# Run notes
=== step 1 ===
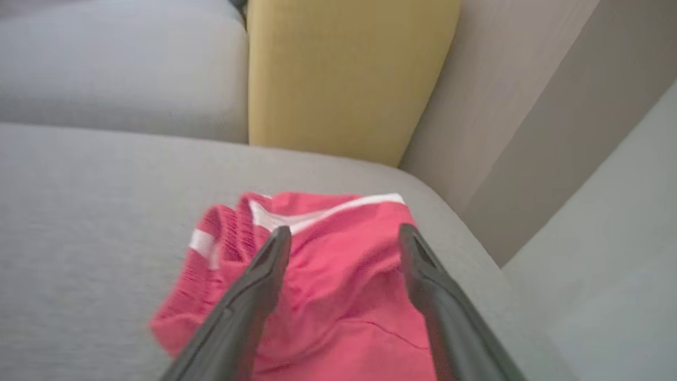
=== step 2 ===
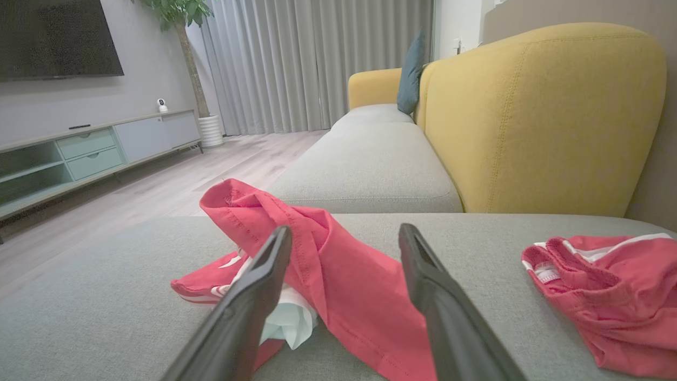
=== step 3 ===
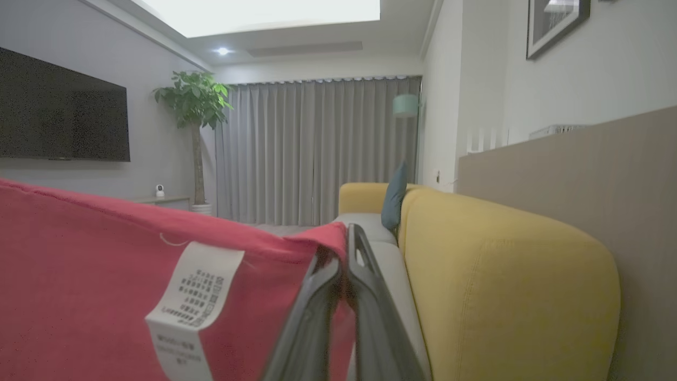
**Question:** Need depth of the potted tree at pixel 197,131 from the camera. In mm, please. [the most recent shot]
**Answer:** Approx. 3458mm

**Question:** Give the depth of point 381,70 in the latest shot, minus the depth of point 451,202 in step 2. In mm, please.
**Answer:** 3082mm

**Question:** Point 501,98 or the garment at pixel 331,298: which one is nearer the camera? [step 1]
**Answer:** The garment at pixel 331,298

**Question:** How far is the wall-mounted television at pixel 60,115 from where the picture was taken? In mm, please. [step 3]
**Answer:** Approx. 2017mm

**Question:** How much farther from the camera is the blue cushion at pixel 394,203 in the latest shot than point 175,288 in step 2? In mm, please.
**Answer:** 1586mm

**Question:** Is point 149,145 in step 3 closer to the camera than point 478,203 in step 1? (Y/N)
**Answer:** N

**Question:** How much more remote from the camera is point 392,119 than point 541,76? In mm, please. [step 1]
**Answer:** Approx. 169mm

